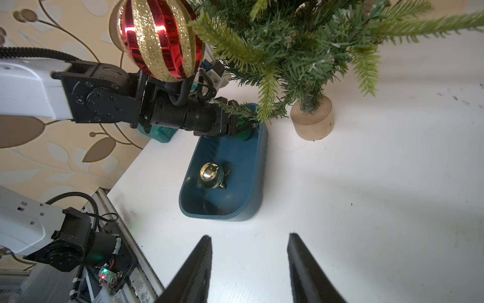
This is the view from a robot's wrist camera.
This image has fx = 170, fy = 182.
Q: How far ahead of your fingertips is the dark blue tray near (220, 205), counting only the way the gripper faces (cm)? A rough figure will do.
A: about 21 centimetres
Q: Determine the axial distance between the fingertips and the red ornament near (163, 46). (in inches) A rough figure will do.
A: about 4 inches
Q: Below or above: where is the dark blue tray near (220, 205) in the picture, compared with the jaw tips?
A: above
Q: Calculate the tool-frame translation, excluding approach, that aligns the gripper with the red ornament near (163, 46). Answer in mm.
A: left 76 millimetres and up 96 millimetres
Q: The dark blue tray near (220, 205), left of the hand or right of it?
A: left
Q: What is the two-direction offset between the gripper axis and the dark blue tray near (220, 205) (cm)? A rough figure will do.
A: left 6 centimetres and down 18 centimetres
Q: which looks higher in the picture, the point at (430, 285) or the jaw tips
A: the jaw tips
